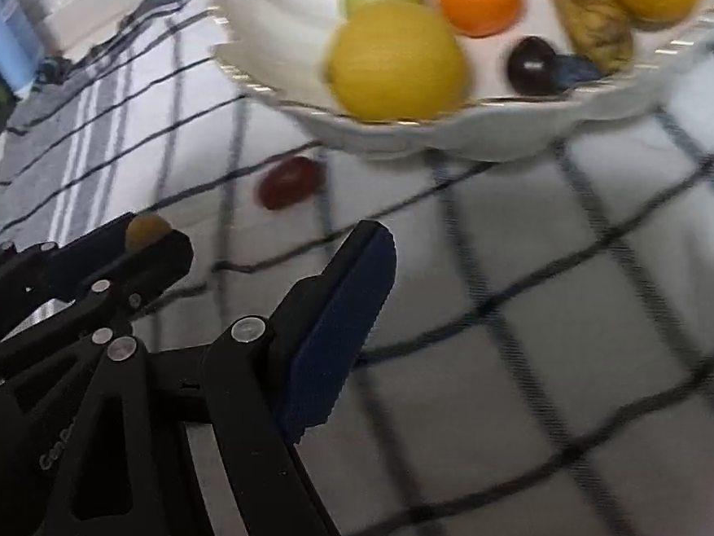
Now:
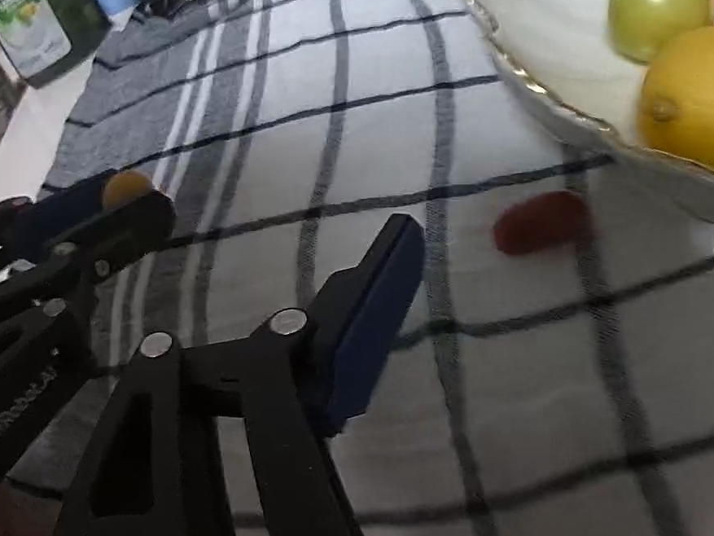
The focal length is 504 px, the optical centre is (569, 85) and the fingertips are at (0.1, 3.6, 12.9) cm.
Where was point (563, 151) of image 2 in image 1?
[309, 130]
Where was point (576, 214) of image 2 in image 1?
[318, 174]
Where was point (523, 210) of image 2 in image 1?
[274, 175]
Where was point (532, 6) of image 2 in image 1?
[294, 19]
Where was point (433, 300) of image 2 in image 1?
[219, 249]
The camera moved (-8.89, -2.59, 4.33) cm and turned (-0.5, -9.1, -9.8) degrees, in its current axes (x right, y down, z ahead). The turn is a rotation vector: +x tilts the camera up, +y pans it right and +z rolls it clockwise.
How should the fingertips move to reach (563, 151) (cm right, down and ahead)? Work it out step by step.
In image 1: (309, 130)
Lens distortion: too large to triangulate
Estimated depth ≈ 20.7 cm
Right of the camera = (x - centre x) * depth / focal length = (563 - 569) * 20.7 / 504 = -0.2 cm
Down from the camera = (y - centre y) * depth / focal length = (151 - 85) * 20.7 / 504 = 2.7 cm
From the fingertips = (right, down, depth) - fingertips = (-0.2, 2.7, 20.7) - (0.1, 3.6, 12.9) = (-0.3, -0.9, 7.8) cm
Is that point where the fingertips would close? no
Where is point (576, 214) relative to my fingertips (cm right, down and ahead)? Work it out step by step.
In image 1: (318, 174)
Lens distortion: too large to triangulate
Estimated depth ≈ 17.1 cm
Right of the camera = (x - centre x) * depth / focal length = (576 - 569) * 17.1 / 504 = 0.2 cm
Down from the camera = (y - centre y) * depth / focal length = (214 - 85) * 17.1 / 504 = 4.4 cm
From the fingertips = (right, down, depth) - fingertips = (0.2, 4.4, 17.1) - (0.1, 3.6, 12.9) = (0.1, 0.8, 4.2) cm
Is that point where the fingertips would close? no
